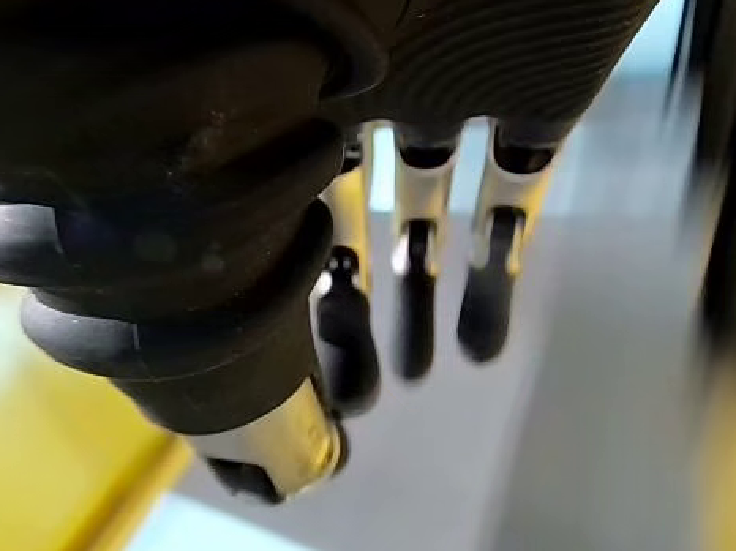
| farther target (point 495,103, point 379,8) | point 495,103 |
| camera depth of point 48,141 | 4.6 cm |
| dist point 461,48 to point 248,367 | 6.3 cm |
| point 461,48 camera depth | 8.1 cm |
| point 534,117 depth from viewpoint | 10.0 cm |
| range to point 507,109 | 9.7 cm |
